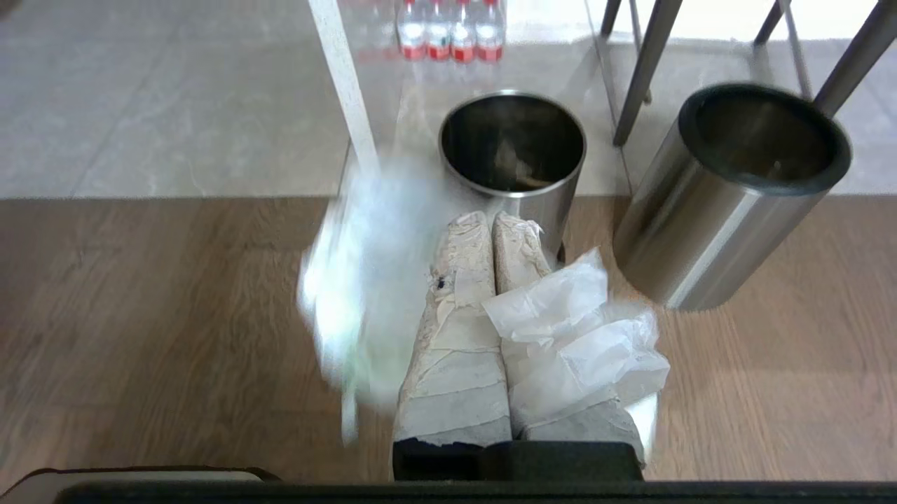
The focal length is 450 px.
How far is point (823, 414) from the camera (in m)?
0.68
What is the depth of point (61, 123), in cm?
114.4
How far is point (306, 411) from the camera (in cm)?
73.0
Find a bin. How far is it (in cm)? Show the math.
Position in the image: (752, 159)
Endpoints: (664, 140), (777, 245)
Span in pixels = √((777 − 664)² + (245 − 140)²) = 154 px
Actual span ≈ 21.7 cm
Depth = focal length × actual span / span in pixels = 450 × 21.7 / 154 = 63.4 cm
